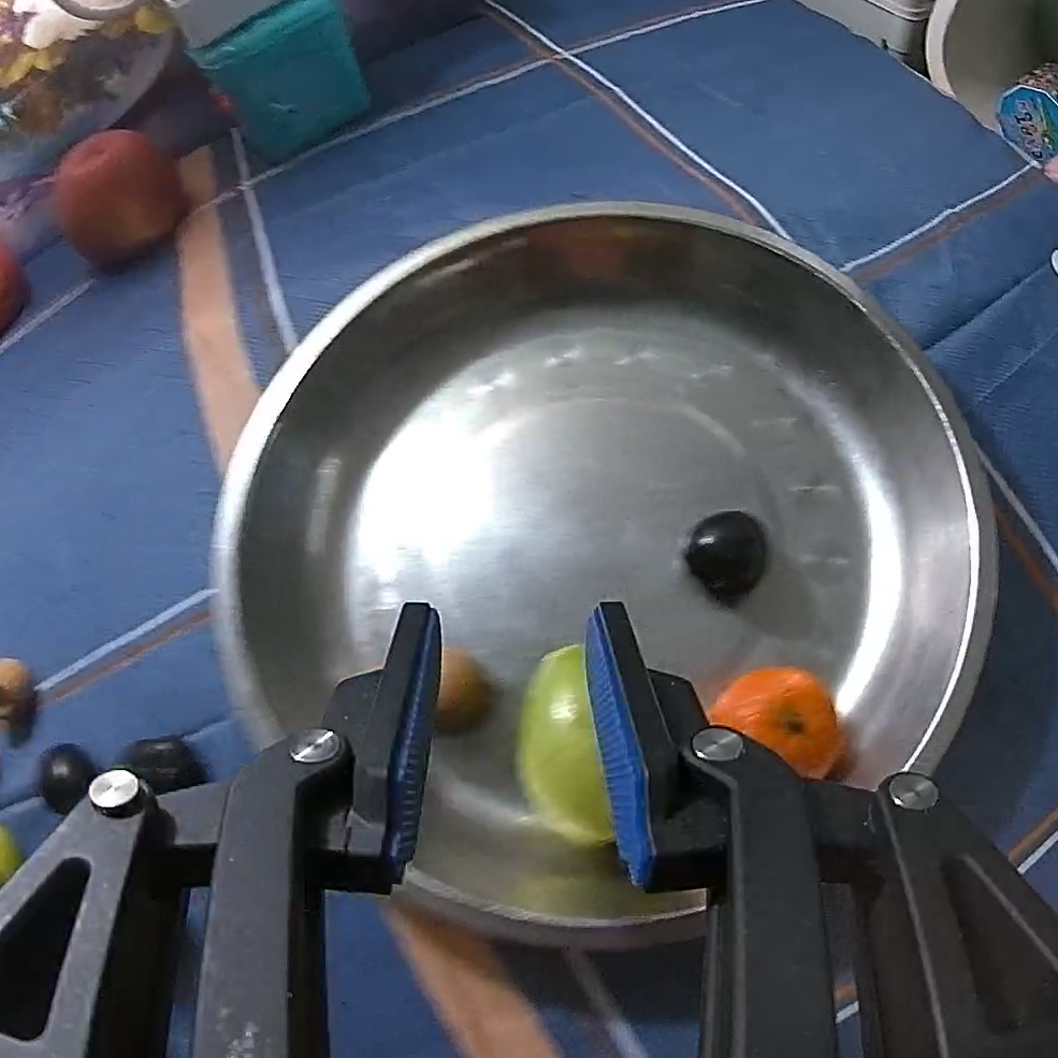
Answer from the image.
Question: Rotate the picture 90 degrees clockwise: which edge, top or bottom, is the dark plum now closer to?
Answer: bottom

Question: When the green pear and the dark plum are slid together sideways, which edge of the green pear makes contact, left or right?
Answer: right

